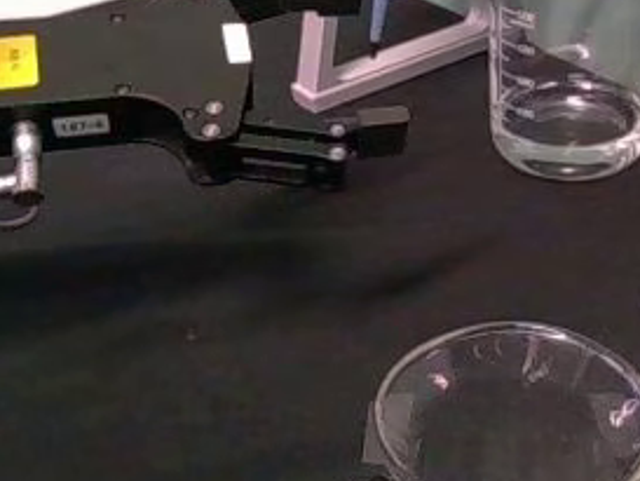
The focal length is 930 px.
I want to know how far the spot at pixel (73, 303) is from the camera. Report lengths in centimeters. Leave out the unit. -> 43.5
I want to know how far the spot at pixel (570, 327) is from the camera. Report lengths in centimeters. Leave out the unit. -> 37.7
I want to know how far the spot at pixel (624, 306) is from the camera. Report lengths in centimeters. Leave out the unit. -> 38.4
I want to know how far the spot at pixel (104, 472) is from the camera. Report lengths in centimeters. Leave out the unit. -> 35.0
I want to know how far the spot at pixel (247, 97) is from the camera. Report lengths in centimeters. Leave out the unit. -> 32.4
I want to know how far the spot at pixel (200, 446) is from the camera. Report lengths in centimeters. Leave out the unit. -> 35.3
